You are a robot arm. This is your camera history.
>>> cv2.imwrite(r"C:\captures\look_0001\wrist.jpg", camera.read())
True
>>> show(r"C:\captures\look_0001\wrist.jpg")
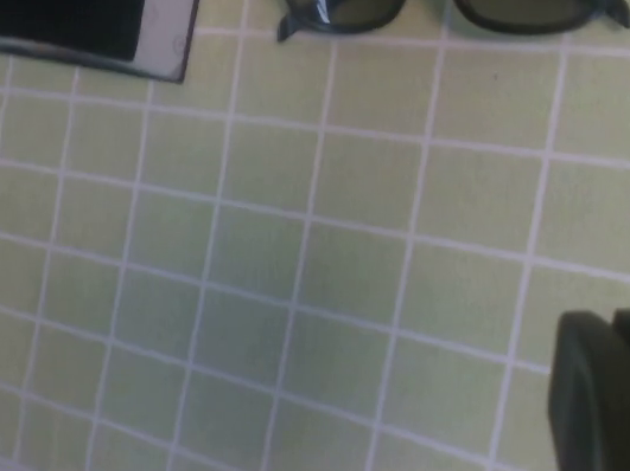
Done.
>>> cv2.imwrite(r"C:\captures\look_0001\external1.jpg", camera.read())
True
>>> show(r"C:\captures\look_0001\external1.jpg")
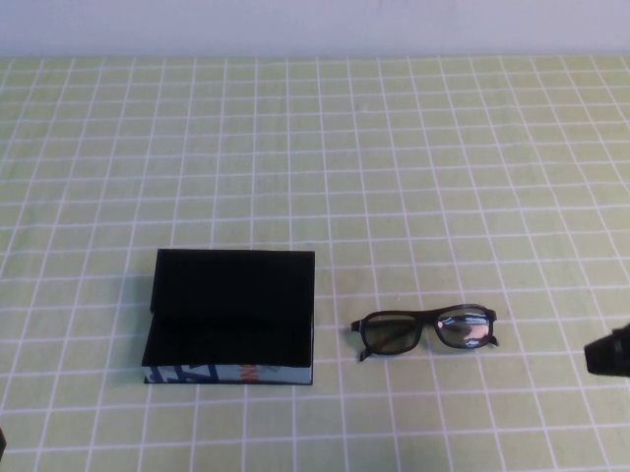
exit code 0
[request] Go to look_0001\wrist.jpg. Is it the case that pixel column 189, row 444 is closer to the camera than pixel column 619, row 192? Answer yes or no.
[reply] No.
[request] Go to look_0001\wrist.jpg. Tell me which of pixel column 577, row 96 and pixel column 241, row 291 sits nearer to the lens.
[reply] Pixel column 577, row 96.
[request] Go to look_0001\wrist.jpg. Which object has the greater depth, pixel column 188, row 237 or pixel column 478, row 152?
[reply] Pixel column 188, row 237.
